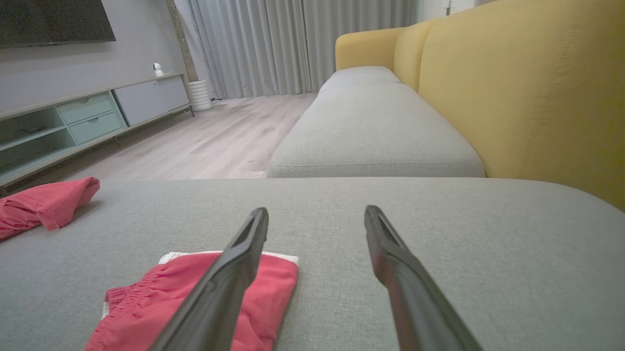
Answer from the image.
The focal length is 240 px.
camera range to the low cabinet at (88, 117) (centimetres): 178.7
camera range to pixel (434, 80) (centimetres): 108.7
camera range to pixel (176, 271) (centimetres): 22.6
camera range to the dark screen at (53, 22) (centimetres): 170.8
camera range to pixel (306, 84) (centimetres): 361.5
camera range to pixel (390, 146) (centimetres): 61.1
